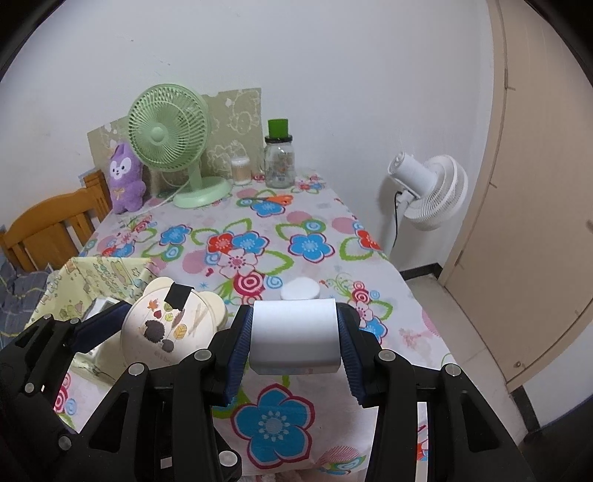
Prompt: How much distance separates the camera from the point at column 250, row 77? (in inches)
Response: Somewhere near 19.9 inches.

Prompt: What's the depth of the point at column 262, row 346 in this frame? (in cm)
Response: The point at column 262, row 346 sits about 10.5 centimetres away.

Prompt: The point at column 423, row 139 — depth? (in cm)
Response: Somewhere near 72.1 centimetres.

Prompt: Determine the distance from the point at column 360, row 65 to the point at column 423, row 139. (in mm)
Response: 391 millimetres or so.

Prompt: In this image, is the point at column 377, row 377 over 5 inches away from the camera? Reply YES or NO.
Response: NO

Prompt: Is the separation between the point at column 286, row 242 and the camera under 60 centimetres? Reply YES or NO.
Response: YES

